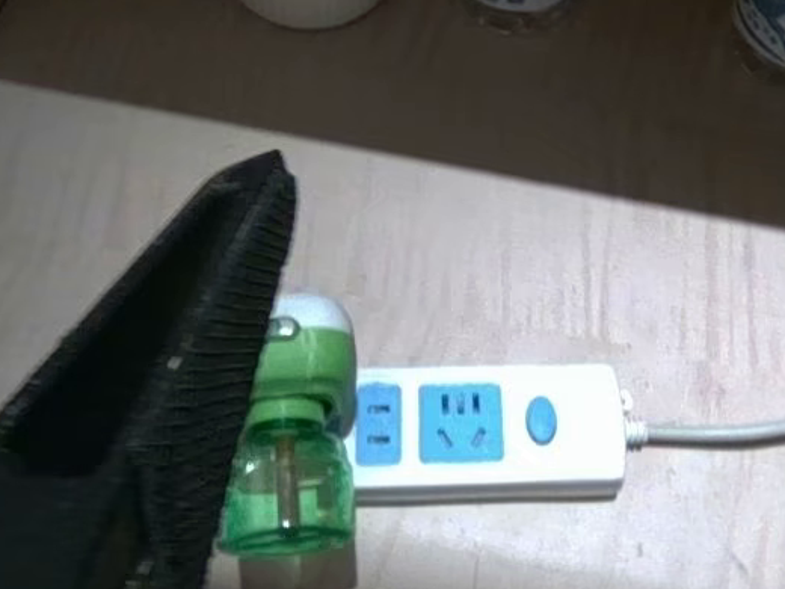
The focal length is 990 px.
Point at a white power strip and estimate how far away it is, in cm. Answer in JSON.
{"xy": [471, 434], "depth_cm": 41.2}
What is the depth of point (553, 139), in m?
0.51
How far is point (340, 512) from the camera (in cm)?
34.7
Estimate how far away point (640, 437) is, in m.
0.43
